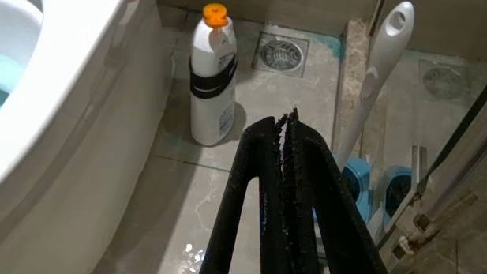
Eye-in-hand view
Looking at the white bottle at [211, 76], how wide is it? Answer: 7.0 cm
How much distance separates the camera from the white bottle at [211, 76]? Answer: 73.0 cm
